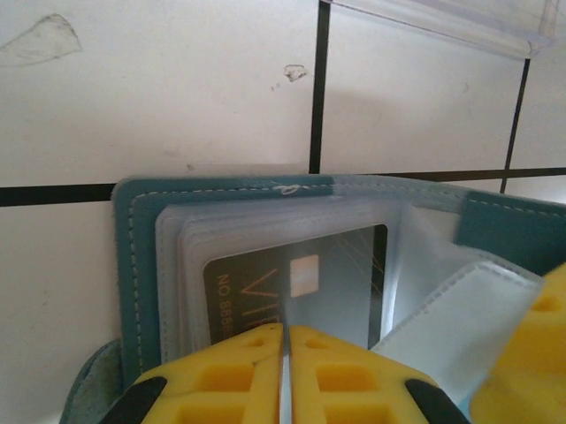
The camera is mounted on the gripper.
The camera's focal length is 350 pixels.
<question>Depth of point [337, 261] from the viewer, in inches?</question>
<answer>approx. 4.1 in</answer>
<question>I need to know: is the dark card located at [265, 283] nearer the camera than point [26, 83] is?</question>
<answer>no</answer>
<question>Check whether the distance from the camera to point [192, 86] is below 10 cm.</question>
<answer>yes</answer>
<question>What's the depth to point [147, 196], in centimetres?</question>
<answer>approx. 7.9 cm</answer>
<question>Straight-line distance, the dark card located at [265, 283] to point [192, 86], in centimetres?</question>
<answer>approx. 5.2 cm</answer>
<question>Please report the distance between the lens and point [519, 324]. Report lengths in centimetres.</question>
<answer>approx. 7.6 cm</answer>
